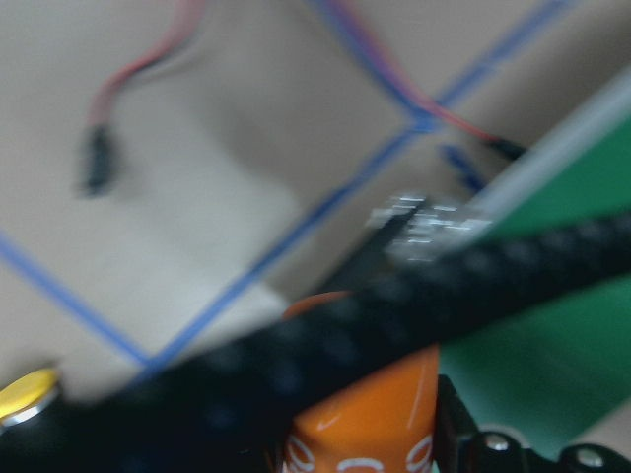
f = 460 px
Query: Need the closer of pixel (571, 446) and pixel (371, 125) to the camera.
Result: pixel (571, 446)
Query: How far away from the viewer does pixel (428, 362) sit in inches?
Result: 5.0in
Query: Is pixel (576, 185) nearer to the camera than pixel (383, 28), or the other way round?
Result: pixel (576, 185)
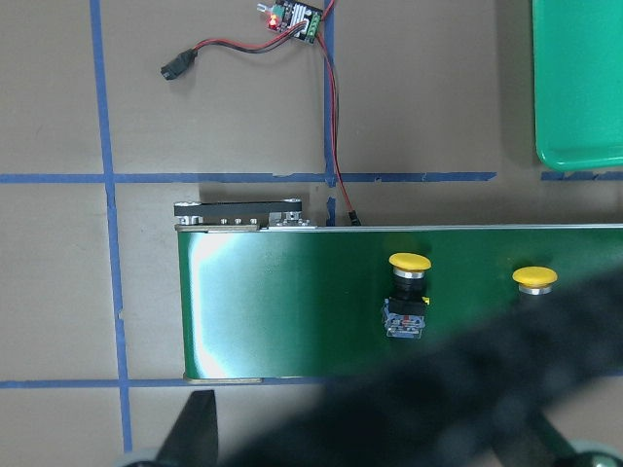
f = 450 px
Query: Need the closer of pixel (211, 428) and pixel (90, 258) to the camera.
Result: pixel (211, 428)
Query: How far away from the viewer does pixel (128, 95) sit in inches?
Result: 18.8in
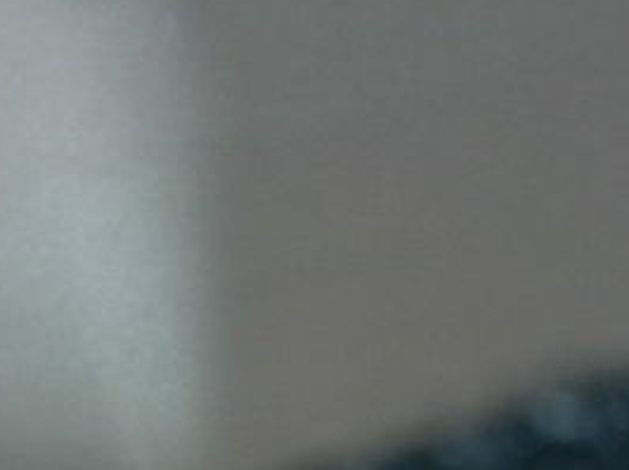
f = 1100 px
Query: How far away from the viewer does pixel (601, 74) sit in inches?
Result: 6.3in
